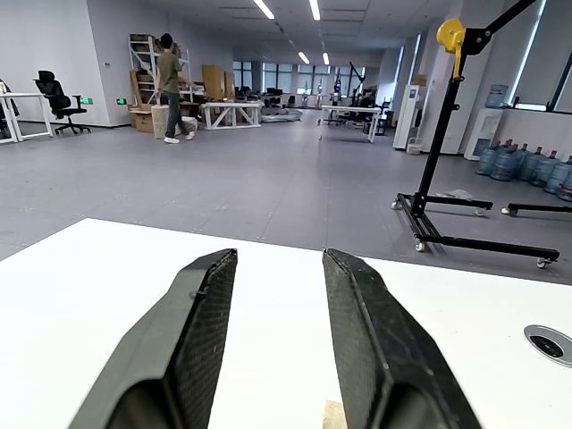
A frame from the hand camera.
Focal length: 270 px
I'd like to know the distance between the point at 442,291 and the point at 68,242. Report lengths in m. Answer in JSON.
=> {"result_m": 0.552}
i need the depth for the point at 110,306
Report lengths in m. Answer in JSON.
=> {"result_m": 0.309}
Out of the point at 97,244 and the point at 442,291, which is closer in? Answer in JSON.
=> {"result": "point at 442,291"}
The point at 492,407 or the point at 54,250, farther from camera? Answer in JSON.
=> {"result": "point at 54,250"}
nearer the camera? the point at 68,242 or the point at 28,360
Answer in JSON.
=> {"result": "point at 28,360"}
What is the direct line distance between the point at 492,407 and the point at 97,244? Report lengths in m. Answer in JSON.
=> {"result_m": 0.519}
